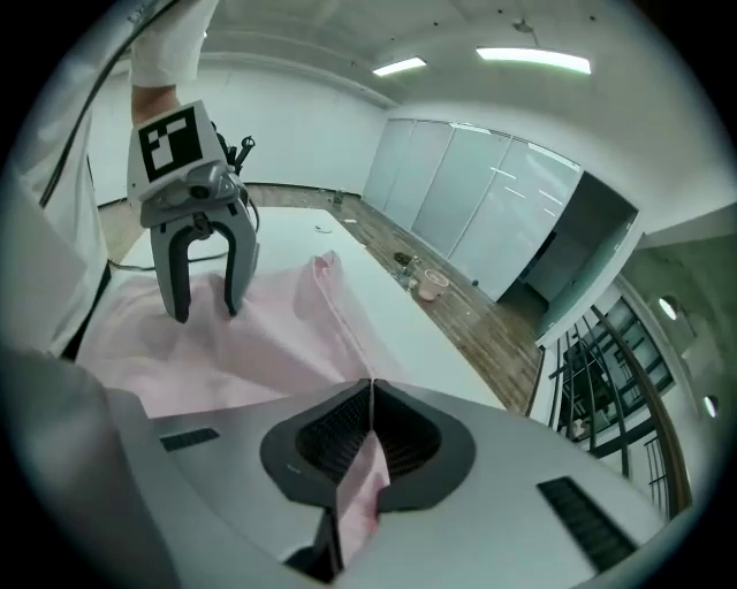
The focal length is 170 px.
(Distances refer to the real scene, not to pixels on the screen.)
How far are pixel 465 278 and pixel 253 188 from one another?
4.772 meters

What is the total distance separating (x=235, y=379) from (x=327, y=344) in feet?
0.379

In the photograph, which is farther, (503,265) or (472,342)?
(503,265)

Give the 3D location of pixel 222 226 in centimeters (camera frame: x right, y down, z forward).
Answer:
(-14.3, -6.8, 12.6)

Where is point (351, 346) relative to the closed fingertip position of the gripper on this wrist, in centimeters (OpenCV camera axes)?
(-2.2, 1.0, 10.9)

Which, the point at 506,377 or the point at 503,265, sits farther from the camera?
the point at 503,265

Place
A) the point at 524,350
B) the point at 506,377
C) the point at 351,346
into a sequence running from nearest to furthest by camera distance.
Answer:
1. the point at 351,346
2. the point at 506,377
3. the point at 524,350

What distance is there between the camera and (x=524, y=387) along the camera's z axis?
1254 mm

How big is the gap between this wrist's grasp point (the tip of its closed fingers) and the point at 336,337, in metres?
0.122

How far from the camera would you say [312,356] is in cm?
19.5

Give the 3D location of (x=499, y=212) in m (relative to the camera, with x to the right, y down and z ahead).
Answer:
(1.862, -1.278, 2.098)

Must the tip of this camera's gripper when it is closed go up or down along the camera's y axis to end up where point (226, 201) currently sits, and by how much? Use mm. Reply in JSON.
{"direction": "up", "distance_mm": 143}

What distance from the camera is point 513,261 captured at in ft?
6.886

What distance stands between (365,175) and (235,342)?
5.312 metres

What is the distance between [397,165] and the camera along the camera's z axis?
338.6 centimetres

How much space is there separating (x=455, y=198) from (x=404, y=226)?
126.5 cm

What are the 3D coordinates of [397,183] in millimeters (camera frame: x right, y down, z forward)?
(538, -2616, 3514)

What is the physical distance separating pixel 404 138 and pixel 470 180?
2.020 metres

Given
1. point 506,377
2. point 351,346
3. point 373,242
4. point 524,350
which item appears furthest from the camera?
point 373,242

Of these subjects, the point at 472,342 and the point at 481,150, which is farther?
the point at 481,150

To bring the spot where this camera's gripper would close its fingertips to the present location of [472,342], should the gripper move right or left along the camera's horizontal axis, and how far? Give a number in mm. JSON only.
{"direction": "right", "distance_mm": 961}

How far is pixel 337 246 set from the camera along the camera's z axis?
0.422 m

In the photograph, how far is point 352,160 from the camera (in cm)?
379.7

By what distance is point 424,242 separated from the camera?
10.827ft

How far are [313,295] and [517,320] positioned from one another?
3.042 m

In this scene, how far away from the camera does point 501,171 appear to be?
1884 millimetres

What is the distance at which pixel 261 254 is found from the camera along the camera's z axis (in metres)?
0.321
